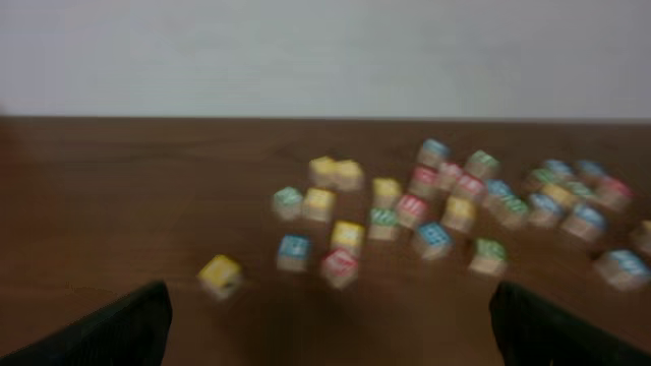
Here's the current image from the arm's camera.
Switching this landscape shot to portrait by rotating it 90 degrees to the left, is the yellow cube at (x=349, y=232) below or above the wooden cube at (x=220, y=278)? above
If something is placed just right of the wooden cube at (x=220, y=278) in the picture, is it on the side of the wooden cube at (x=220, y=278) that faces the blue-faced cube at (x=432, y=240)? yes
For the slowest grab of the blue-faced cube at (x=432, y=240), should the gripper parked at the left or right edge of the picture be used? left
